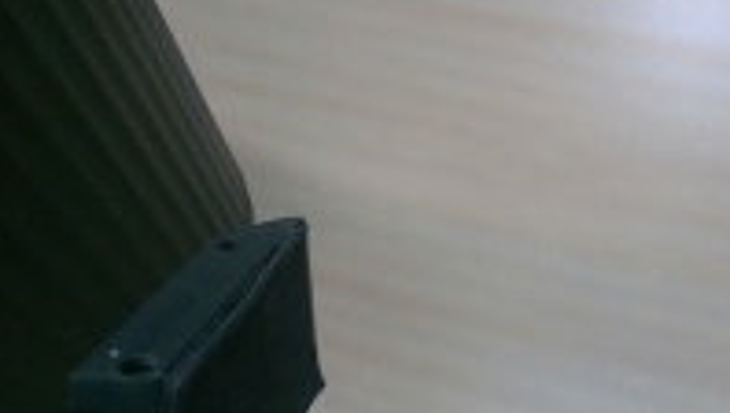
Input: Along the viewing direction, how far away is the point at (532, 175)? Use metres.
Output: 0.260
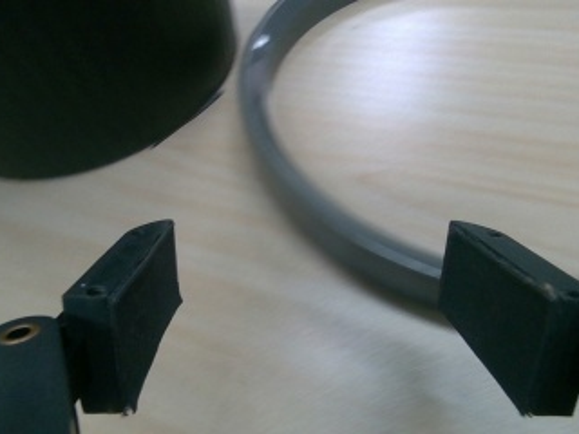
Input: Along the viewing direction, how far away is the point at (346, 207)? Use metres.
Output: 0.170
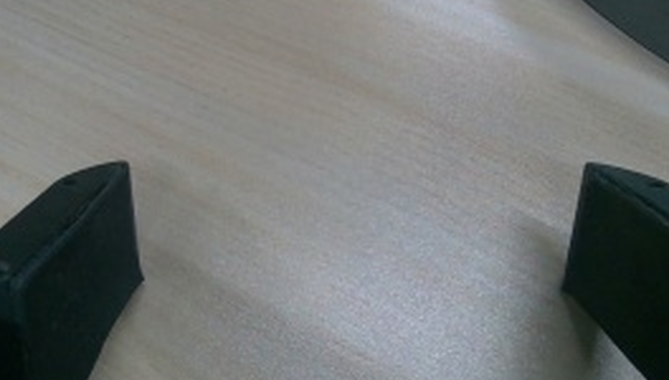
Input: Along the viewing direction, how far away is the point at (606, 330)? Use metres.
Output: 0.085
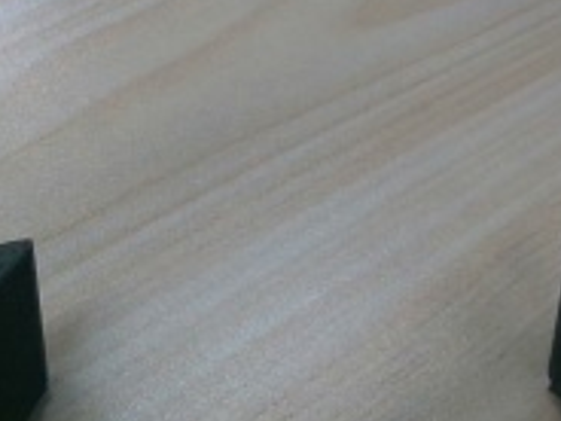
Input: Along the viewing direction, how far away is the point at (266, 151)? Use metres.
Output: 0.126
